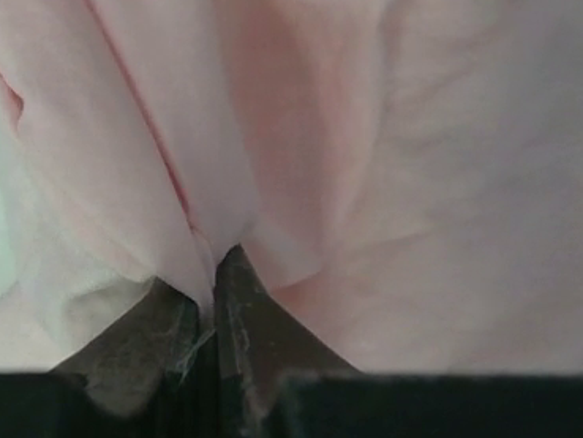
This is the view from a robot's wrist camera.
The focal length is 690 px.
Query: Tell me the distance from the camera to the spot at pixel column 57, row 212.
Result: 139 mm
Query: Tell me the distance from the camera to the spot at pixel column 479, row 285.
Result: 236 mm
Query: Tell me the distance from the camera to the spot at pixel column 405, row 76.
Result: 225 mm
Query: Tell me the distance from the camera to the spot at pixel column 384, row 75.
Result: 222 mm
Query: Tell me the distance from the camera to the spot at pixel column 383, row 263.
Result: 225 mm
